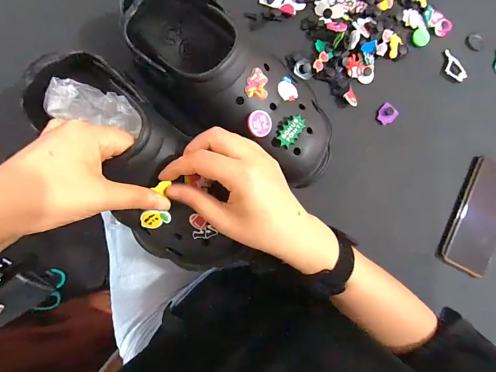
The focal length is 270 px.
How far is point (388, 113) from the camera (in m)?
0.374
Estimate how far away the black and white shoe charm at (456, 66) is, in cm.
39.4
